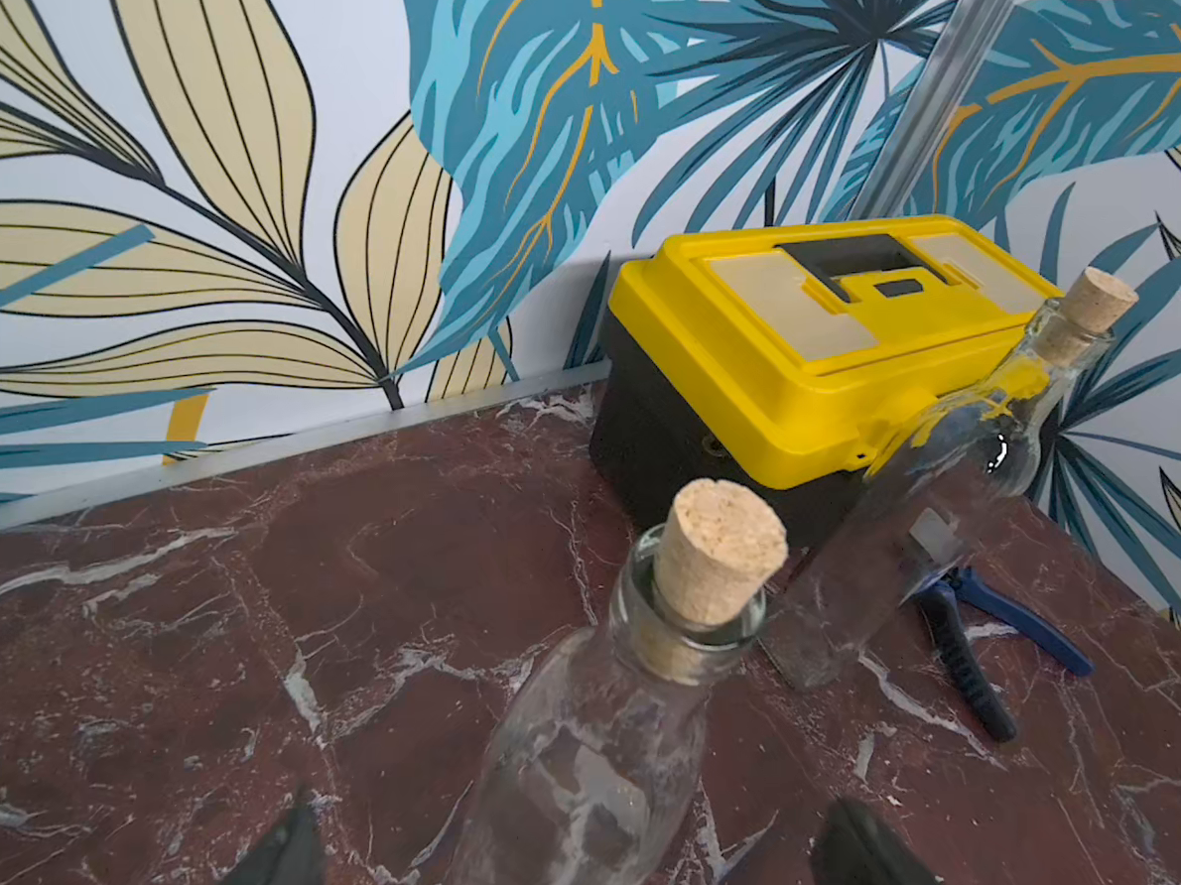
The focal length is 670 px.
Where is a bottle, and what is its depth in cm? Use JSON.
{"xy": [590, 767], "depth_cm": 16.6}
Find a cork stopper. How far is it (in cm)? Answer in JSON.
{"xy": [722, 544], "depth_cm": 12.3}
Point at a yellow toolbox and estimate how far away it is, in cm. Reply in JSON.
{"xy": [788, 341], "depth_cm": 37.3}
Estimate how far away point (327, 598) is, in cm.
40.1
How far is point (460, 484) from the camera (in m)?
0.487
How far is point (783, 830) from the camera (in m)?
0.374
